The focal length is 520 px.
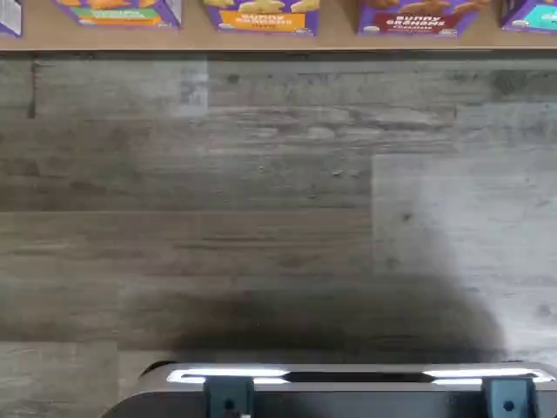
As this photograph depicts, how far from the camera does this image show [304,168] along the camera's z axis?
0.791m

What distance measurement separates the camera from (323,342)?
79.3 centimetres

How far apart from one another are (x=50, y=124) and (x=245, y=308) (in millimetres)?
407

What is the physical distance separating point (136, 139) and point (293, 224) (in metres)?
0.271

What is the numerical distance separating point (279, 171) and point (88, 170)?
290 mm

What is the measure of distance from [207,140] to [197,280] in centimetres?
21.3

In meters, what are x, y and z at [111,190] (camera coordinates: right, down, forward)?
(-0.264, -0.043, 0.798)

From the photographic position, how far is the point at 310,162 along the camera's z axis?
791 mm

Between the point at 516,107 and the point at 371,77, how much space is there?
0.719 ft

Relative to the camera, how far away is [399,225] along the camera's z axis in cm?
78.9

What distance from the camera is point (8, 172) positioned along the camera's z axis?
80.1 centimetres

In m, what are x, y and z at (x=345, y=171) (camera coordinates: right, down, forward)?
(0.089, -0.072, 0.790)

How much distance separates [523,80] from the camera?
78.4cm

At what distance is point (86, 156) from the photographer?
799 mm

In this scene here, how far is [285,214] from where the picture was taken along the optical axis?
793mm

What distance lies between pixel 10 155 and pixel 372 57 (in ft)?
1.861

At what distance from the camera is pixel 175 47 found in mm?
727

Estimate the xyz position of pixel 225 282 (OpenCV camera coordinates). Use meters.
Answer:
(-0.091, 0.097, 0.796)
